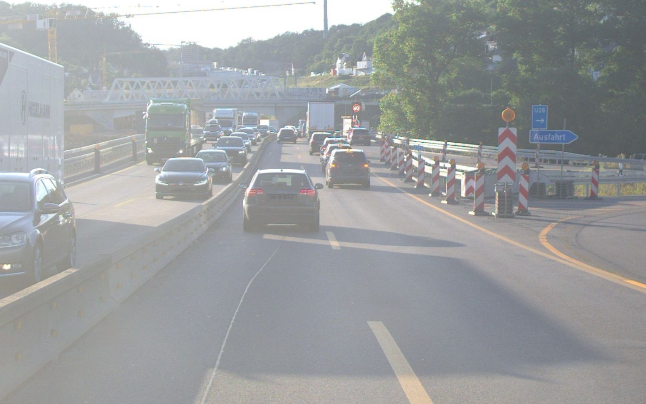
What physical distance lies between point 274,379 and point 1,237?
8.12 meters

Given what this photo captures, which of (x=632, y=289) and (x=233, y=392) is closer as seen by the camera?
(x=233, y=392)

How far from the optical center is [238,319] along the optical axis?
48.8 feet

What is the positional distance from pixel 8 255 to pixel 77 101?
2130cm

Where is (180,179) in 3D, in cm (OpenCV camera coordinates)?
(-502, -78, 5077)

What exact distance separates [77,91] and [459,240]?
1348 cm

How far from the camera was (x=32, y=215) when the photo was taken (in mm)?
18724

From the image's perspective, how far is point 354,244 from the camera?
28.5 metres

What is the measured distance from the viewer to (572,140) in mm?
54410

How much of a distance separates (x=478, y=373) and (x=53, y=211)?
30.2ft

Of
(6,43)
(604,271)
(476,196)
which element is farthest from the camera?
(476,196)

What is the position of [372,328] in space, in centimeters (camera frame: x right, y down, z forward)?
(49, 123, 1423)

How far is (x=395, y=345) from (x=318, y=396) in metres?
2.96

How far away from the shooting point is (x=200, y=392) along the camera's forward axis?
10.1 meters

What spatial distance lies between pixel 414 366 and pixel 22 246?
26.1 ft

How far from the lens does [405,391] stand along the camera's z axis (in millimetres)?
10255

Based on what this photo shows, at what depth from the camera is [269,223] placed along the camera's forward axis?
3129 cm

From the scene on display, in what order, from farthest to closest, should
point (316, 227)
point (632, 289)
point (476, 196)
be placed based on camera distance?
point (476, 196) → point (316, 227) → point (632, 289)

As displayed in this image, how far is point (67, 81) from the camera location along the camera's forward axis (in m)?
37.2

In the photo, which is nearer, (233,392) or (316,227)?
(233,392)

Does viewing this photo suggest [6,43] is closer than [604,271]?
No

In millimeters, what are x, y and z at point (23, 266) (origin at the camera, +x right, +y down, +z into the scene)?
(-3755, 805, 18084)

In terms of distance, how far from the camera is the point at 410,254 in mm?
25833
